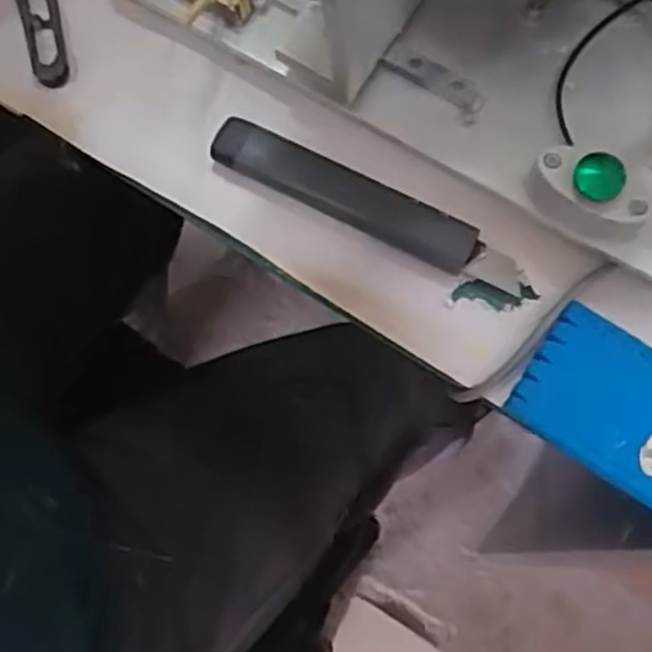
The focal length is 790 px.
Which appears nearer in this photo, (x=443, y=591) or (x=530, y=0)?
(x=530, y=0)

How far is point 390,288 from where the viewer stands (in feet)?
1.326

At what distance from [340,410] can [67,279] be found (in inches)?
10.17

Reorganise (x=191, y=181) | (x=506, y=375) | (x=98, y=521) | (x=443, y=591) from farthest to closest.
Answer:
(x=443, y=591)
(x=98, y=521)
(x=191, y=181)
(x=506, y=375)

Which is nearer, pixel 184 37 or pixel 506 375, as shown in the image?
pixel 506 375

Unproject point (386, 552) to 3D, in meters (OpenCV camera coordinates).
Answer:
(0.085, 0.317, 1.084)

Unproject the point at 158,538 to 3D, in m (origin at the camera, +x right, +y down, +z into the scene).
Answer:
(-0.115, 0.146, 0.539)

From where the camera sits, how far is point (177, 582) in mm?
529

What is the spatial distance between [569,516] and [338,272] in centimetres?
47.5

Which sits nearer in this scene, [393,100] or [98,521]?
[393,100]

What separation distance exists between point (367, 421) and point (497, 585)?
1.943ft

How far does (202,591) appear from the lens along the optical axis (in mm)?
535

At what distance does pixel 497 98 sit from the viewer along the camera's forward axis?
16.38 inches

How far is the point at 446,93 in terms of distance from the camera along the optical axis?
41.5 cm

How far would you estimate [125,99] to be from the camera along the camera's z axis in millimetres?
437

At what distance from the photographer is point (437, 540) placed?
1092mm

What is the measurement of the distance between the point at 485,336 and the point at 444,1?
0.602ft

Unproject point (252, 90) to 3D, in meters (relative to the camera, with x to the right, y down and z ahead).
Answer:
(-0.040, -0.128, 0.441)

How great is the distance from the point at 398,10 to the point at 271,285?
86.8 cm

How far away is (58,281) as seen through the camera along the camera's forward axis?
26.25 inches

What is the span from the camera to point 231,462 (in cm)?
56.7

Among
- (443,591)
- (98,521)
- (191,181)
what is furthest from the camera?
(443,591)

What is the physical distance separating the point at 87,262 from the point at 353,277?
1.145 feet
